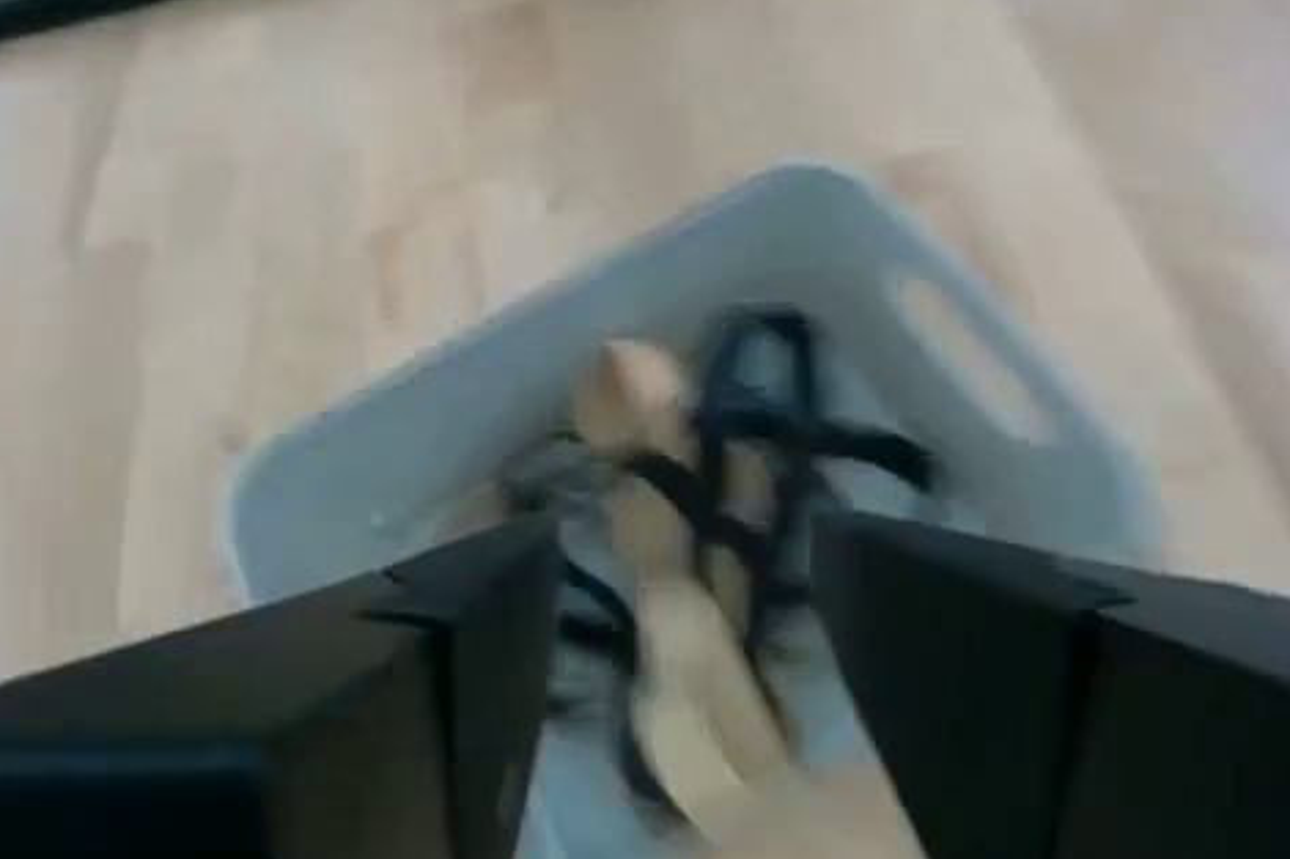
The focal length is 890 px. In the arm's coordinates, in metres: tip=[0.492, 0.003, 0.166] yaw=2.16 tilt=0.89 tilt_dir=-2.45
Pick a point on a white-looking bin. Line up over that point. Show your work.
White-looking bin: pixel (800, 240)
Spot straight below the gripper: (711, 729)
Error right in the picture ≈ 0.035 m
Error up in the picture ≈ 0.126 m
Picture right, in the arm's axes = (cos(yaw), sin(yaw)) = (cos(2.16), sin(2.16)) = (-0.556, 0.831)
Picture up, in the arm's axes = (-sin(yaw), cos(yaw)) = (-0.831, -0.556)
Move = error right * picture right + error up * picture up = 0.035 * (-0.556, 0.831) + 0.126 * (-0.831, -0.556) = (-0.124, -0.041) m
Goal = tip + move = (0.492, 0.003) + (-0.124, -0.041) = (0.368, -0.038) m
Distance to move = sqrt((-0.124)^2 + (-0.041)^2) = 0.131 m
Lined up already (within 0.02 m)? 0.131 >= 0.02, so no
